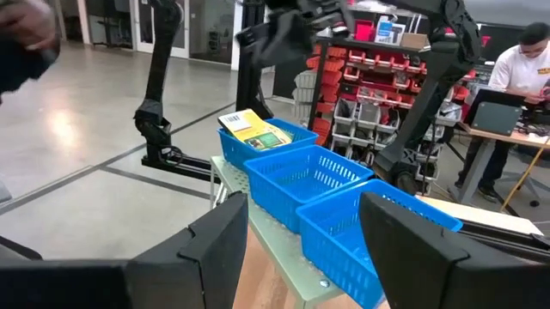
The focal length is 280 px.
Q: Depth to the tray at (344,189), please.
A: Estimated at 34.0cm.
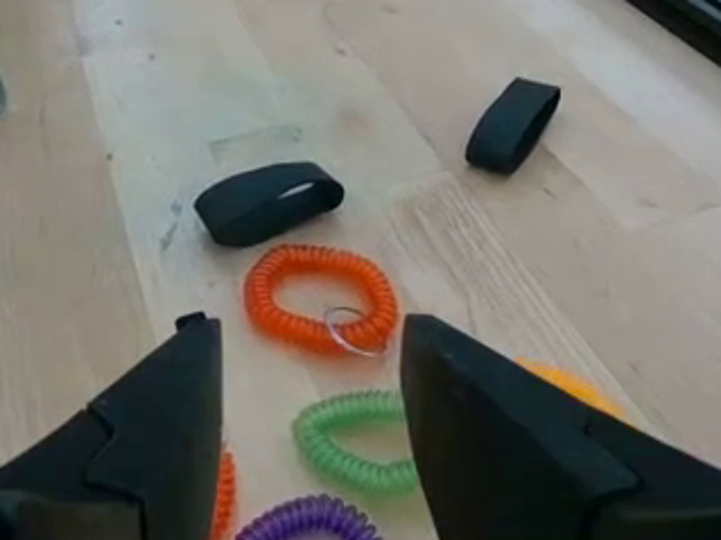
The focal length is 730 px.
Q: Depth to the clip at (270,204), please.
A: Estimated at 28.4cm.
